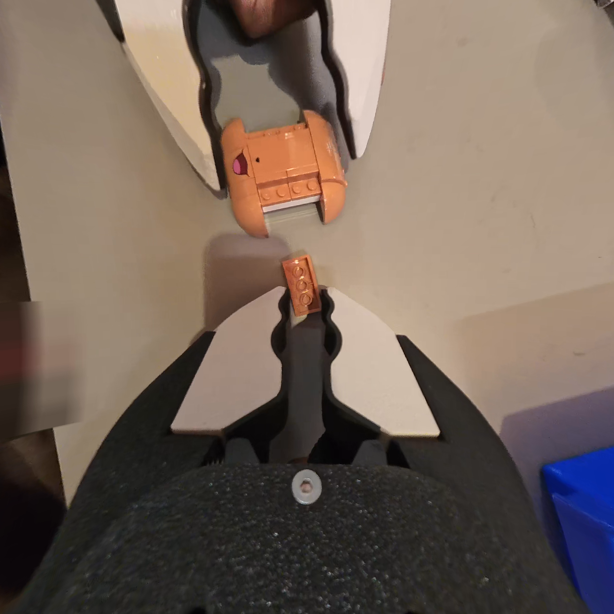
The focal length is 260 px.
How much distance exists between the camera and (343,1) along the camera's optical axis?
3.63 inches

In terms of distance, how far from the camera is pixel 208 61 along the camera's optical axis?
0.499 feet

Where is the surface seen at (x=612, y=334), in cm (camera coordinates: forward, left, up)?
(15.5, -18.4, -1.7)

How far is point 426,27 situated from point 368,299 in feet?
0.57

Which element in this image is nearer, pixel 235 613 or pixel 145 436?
pixel 235 613

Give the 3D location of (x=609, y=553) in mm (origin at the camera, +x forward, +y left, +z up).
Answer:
(100, -117, -95)

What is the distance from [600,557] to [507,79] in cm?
24.8

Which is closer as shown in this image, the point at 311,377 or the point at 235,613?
the point at 235,613

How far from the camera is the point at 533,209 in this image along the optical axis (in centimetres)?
15.6

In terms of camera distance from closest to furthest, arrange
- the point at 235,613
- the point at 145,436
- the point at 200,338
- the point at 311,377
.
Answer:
the point at 235,613 → the point at 145,436 → the point at 200,338 → the point at 311,377

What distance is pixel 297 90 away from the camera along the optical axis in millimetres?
154

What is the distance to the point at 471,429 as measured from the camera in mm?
65

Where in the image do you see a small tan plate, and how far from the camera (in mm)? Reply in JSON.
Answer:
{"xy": [301, 289], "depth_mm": 145}

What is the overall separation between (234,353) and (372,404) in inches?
1.80

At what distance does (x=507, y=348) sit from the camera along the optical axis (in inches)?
5.98

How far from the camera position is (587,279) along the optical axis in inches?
6.13

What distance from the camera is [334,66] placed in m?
0.11
